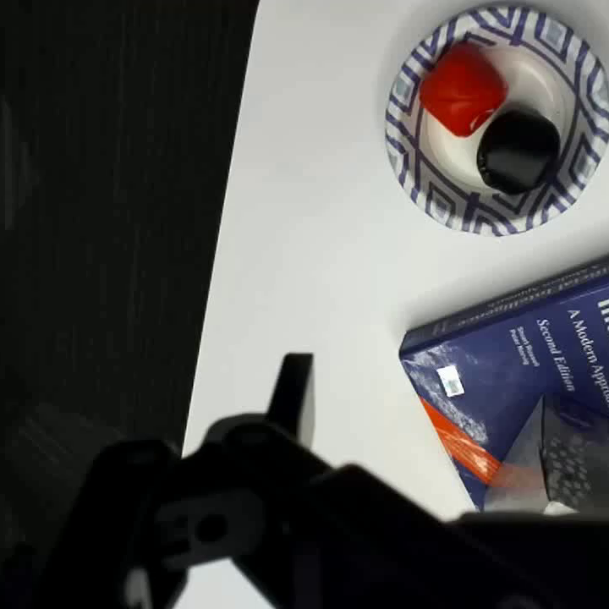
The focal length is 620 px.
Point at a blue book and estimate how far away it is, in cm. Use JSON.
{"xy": [565, 339], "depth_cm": 46.0}
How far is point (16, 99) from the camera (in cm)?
135.7
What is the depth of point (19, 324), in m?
1.602
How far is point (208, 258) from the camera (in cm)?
139.2
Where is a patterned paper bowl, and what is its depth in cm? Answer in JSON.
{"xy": [546, 62], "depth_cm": 42.2}
